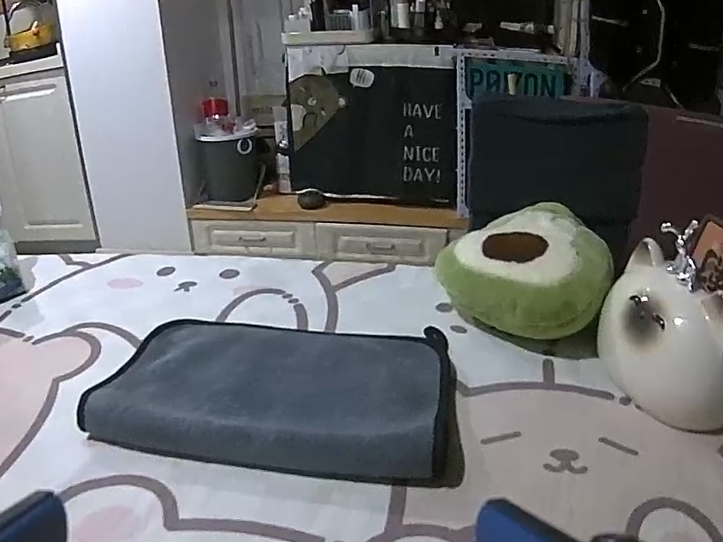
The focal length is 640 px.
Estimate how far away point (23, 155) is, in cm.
251.1
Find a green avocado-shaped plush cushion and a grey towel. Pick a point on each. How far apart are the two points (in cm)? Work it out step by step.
Green avocado-shaped plush cushion: pixel (532, 273), depth ≈ 54.9 cm
Grey towel: pixel (257, 397), depth ≈ 54.0 cm
Offset across the image ≈ 27.6 cm
Depth offset = 54.9 − 54.0 = 0.9 cm
Total distance = √(offset across the image² + depth offset²) = √(27.6² + 0.9²) = 27.6 cm
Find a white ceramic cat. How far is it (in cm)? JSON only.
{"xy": [680, 350], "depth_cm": 44.1}
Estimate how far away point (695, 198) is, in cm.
160.6
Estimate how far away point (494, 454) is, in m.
0.473
